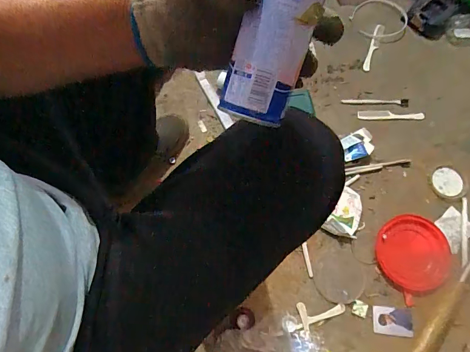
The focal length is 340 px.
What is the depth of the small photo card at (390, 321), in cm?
70.3
